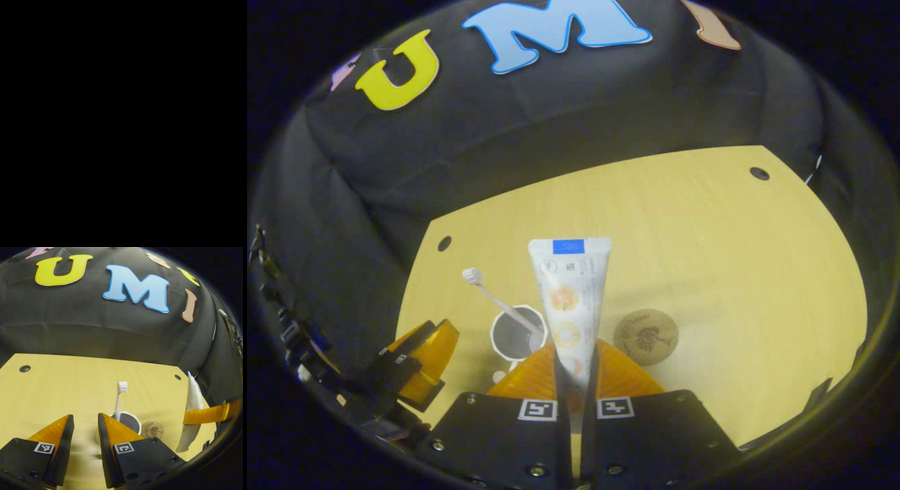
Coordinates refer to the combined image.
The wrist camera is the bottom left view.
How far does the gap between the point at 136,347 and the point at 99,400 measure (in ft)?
1.488

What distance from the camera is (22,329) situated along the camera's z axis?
41.2 centimetres

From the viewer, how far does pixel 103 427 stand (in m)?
0.109

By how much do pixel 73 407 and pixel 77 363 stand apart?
0.281 meters

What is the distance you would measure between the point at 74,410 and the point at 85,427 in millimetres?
74

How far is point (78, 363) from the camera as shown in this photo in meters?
0.512

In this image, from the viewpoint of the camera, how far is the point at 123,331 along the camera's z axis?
23.15 inches

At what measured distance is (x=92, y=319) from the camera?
510 millimetres

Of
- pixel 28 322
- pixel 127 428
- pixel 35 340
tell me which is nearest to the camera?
pixel 127 428

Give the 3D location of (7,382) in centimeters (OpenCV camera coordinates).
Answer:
(-43.4, 6.7, 23.2)

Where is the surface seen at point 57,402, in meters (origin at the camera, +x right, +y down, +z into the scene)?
(-0.196, 0.126, 0.279)

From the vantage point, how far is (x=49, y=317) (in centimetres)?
43.7

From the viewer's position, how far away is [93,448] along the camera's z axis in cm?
19.8

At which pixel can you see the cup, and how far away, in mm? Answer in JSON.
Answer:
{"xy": [130, 422], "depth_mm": 217}

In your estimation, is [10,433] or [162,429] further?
[162,429]

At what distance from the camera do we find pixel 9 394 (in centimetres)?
20.5

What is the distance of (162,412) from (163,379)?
27.2cm

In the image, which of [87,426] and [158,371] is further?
[158,371]
